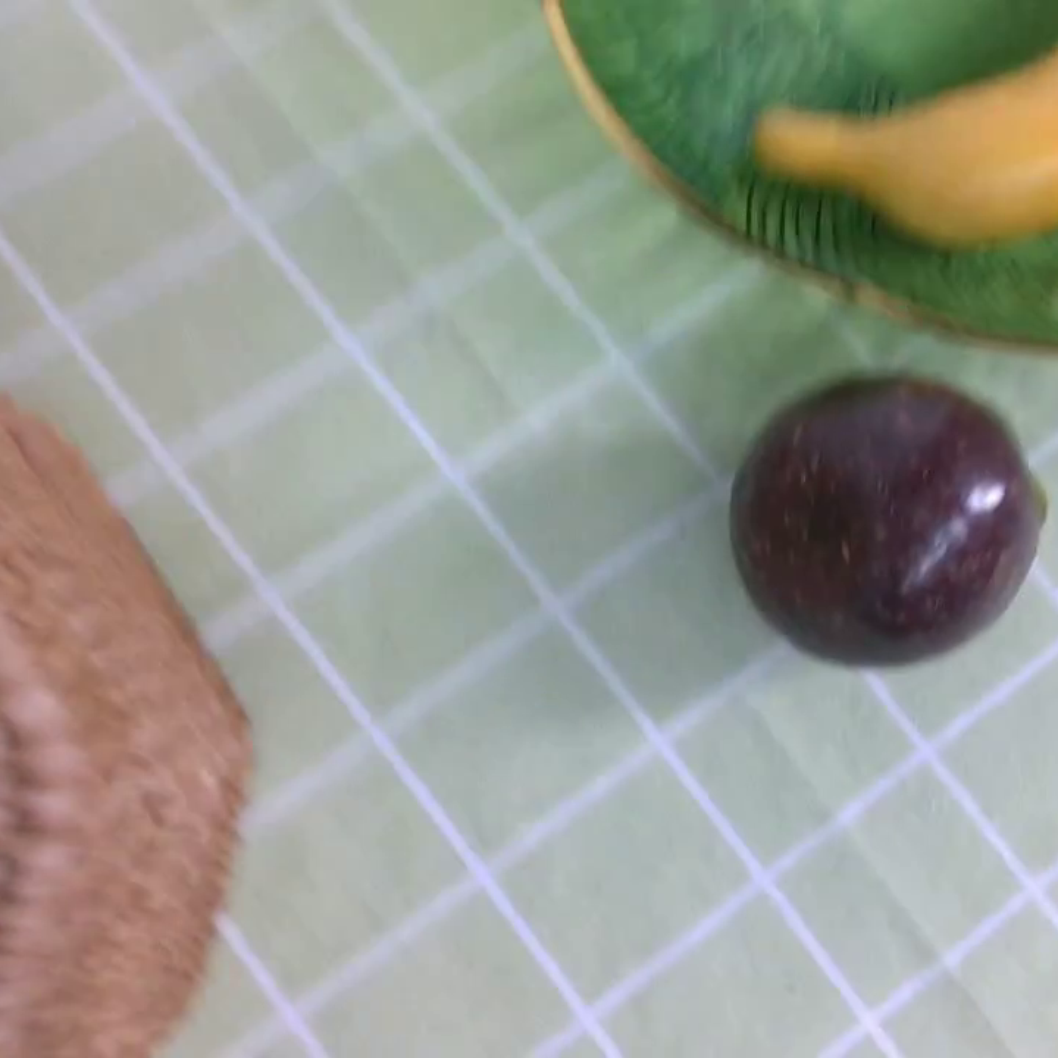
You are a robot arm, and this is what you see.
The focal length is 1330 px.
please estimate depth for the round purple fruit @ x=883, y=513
Somewhere near 25.5 cm.
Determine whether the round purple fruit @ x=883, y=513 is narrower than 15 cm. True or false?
True
